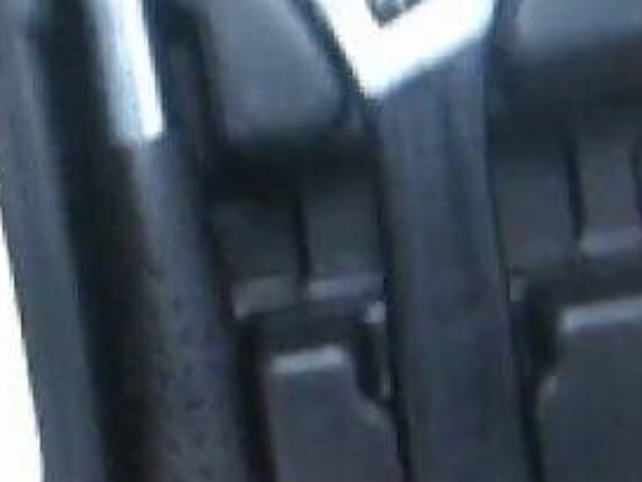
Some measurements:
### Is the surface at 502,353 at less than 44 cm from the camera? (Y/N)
Y

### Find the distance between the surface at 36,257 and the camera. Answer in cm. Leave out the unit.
18.7

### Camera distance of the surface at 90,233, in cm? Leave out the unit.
19.2

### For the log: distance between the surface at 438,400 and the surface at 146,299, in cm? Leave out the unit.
5.1

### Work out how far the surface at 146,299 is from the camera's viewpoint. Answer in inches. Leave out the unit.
7.5

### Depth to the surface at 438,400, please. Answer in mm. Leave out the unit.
189

